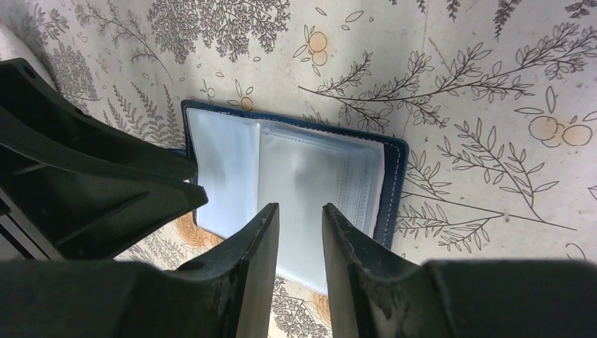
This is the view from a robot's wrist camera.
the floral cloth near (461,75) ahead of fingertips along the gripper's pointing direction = 3.0 centimetres
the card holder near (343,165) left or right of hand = right
